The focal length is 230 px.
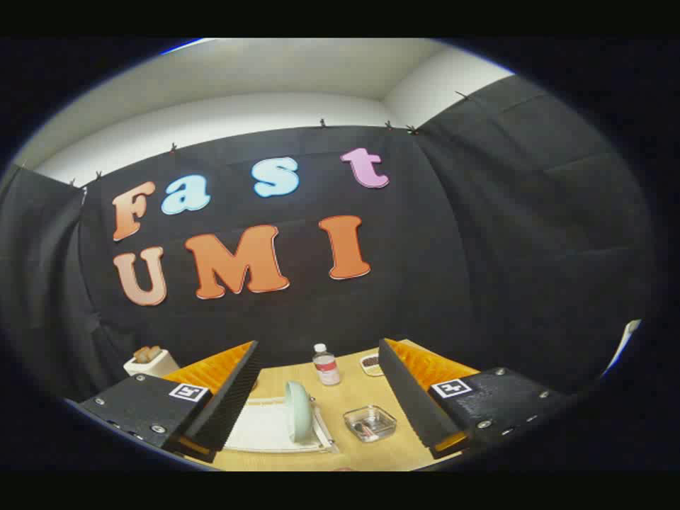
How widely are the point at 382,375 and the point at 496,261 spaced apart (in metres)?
0.646

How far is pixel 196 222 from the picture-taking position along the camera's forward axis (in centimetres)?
72.1

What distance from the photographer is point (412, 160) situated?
0.943 metres

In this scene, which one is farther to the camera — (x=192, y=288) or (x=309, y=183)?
(x=309, y=183)

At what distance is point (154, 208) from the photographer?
682 mm

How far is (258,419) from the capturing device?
0.397 metres

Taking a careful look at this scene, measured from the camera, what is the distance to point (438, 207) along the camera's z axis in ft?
3.069

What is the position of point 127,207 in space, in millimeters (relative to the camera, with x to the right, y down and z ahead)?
(-874, -250, 647)

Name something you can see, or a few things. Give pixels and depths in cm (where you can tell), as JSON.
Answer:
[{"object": "small clear plastic bottle", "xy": [326, 365]}, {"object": "small clear square basket", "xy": [370, 423]}, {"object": "black cloth wall", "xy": [489, 247], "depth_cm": 79.7}, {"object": "pale green round plate", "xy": [298, 411]}, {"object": "white toaster", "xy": [153, 367], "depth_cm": 44.5}, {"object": "light wooden tabletop", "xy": [348, 404], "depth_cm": 47.5}]

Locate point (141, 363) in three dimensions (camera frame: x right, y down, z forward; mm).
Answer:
(-593, 380, 430)

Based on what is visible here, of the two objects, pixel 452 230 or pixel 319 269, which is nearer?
pixel 319 269

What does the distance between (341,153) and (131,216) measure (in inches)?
36.52

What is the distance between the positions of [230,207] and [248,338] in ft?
1.784

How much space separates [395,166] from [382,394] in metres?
0.958

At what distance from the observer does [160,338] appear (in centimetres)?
64.5

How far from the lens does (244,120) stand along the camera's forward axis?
868 millimetres

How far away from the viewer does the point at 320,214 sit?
2.693ft

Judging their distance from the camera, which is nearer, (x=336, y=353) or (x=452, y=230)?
(x=336, y=353)
